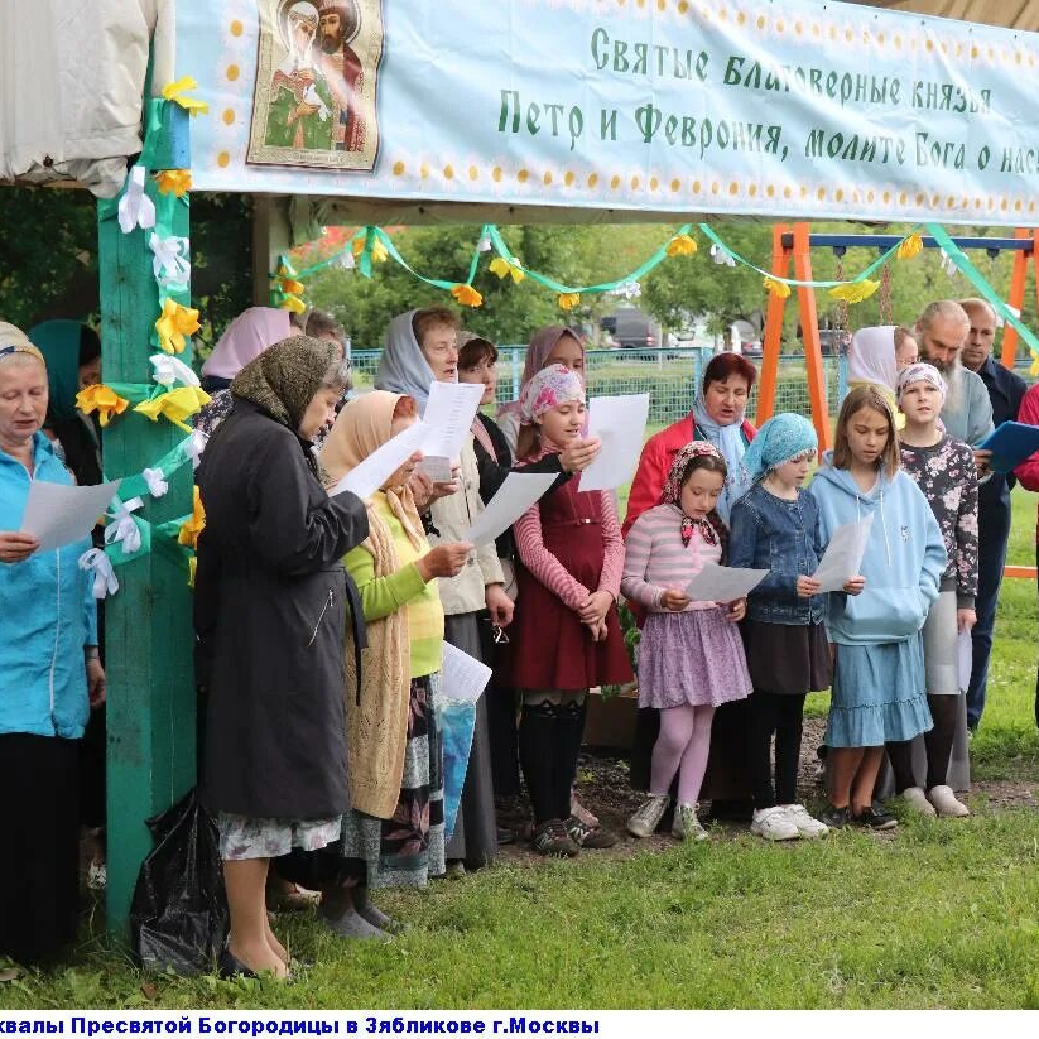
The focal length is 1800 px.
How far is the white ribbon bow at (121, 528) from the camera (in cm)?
497.3
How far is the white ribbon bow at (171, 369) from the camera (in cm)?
492.6
